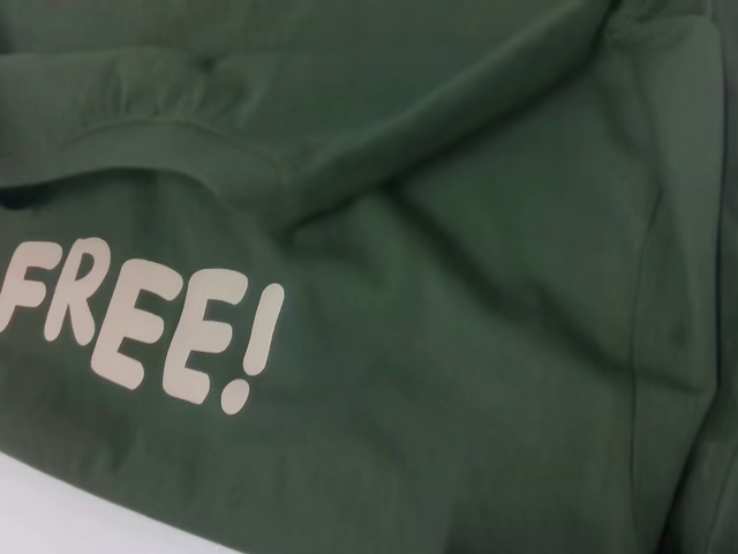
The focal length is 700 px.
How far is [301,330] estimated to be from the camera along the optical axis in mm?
265

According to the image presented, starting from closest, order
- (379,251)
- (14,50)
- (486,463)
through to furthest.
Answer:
(486,463)
(379,251)
(14,50)

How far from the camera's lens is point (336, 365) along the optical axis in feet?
0.833

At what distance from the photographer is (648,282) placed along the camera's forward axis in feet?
0.701

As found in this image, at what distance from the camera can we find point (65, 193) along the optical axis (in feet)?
1.161

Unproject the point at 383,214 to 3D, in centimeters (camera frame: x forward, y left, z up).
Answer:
(26.2, -0.3, 2.4)

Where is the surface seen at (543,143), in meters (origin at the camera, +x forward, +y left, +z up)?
(0.241, -0.058, 0.046)

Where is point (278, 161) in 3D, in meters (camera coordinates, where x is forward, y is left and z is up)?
(0.267, 0.037, 0.045)

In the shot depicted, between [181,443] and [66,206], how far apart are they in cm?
14.7

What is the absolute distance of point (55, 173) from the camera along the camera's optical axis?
35.9 cm

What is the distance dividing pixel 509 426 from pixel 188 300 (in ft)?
0.490

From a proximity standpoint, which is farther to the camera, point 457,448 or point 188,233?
point 188,233

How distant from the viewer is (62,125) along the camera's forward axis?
0.368m

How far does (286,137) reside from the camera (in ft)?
0.962

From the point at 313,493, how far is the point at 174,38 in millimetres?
230

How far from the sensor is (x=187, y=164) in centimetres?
28.1

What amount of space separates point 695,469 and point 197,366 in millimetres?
185

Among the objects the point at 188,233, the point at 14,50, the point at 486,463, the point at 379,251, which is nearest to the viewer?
the point at 486,463

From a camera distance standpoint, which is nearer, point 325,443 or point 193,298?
point 325,443

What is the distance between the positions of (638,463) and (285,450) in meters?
0.121

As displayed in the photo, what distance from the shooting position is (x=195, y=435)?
27.5cm

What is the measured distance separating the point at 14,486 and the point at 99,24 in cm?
23.7
